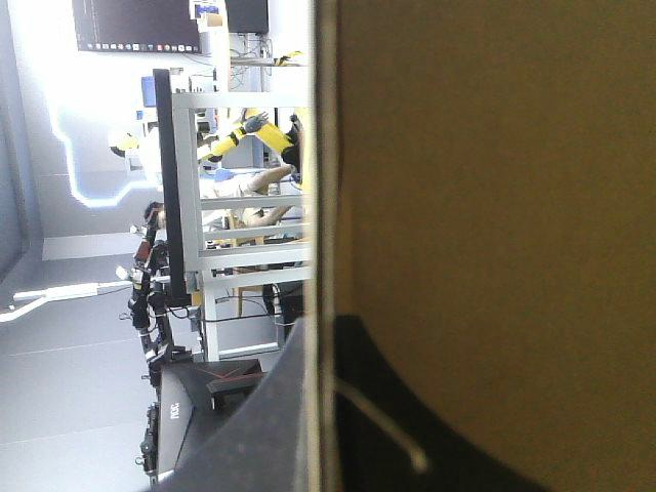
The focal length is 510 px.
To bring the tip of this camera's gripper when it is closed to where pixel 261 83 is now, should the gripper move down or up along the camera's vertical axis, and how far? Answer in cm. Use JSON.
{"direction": "up", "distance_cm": 131.6}

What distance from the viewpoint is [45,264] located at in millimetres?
5137

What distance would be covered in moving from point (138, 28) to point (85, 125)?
3.504ft

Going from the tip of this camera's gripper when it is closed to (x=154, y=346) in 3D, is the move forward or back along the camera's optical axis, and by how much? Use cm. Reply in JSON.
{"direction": "forward", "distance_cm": 185.7}

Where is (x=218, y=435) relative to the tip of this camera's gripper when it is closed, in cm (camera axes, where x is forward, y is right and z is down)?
(-4.8, -1.6, -0.1)

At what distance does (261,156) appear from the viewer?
4744 mm

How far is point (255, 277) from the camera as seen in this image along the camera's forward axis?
1.91m

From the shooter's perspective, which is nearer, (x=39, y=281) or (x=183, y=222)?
(x=183, y=222)

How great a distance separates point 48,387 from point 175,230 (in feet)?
8.52

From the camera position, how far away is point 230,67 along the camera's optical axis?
3.33 metres

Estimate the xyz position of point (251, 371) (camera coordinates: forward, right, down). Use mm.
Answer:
(1779, -253, 529)

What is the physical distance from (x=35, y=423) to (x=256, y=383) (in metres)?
2.40

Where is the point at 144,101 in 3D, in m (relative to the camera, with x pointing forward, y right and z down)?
(2.361, -0.832, -0.551)

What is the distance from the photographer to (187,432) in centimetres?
158.4

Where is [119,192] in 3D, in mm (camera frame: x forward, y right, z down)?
(5243, -2102, -294)

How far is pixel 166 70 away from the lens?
1.55 metres

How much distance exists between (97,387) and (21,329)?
1101 millimetres

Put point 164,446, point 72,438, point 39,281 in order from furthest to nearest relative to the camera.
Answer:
point 39,281
point 72,438
point 164,446

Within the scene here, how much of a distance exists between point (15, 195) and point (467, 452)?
572.1cm

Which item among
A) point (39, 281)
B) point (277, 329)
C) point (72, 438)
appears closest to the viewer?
point (277, 329)

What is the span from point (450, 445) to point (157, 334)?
2052 millimetres

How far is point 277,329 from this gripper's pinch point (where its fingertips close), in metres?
2.23

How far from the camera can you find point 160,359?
1.98 m

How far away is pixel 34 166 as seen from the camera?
4957 millimetres

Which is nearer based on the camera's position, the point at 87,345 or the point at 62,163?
the point at 87,345

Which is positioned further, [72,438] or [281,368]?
[72,438]

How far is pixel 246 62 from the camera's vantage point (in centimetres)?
361.2
